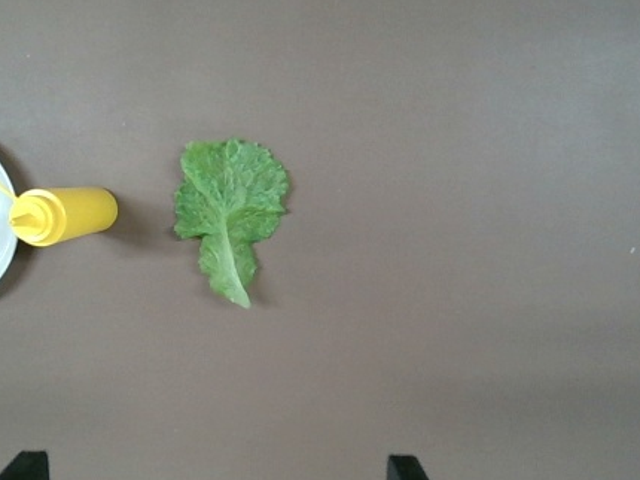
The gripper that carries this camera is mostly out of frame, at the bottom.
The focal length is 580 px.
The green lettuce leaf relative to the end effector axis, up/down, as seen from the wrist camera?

2.9 inches up

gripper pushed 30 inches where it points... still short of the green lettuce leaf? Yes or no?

no

